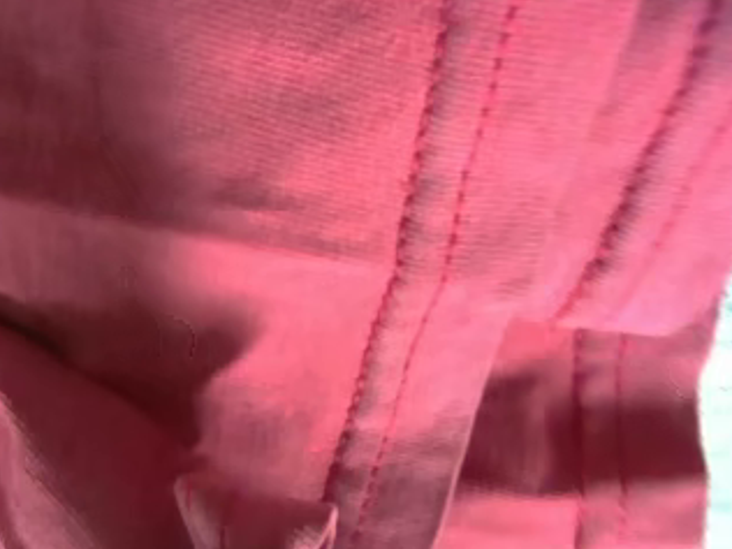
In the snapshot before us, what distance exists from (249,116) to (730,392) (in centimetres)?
9.7

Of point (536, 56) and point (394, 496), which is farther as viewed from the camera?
point (394, 496)

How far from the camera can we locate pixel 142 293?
0.116 metres

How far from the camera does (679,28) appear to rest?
0.098 m

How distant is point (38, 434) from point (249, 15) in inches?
2.88

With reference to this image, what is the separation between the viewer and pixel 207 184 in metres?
0.108

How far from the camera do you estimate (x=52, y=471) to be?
0.378 ft

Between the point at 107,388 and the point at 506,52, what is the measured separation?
3.15 inches

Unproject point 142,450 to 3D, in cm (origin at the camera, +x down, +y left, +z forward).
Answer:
(3.0, 3.7, 12.1)

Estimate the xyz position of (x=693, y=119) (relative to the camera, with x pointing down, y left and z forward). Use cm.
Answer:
(-1.9, -4.0, 10.2)

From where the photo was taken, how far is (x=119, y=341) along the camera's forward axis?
0.394 ft

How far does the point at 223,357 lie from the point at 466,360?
3.8cm

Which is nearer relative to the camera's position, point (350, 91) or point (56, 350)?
point (350, 91)

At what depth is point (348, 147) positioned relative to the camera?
104 mm

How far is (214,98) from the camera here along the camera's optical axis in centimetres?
10.2

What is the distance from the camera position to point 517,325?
0.123 meters

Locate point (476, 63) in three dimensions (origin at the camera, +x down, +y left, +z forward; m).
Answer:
(-0.026, -0.013, 0.099)

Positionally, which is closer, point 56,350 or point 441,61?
point 441,61

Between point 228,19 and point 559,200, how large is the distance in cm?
5.0

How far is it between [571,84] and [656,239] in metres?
0.026

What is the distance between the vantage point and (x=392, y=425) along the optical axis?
0.121m
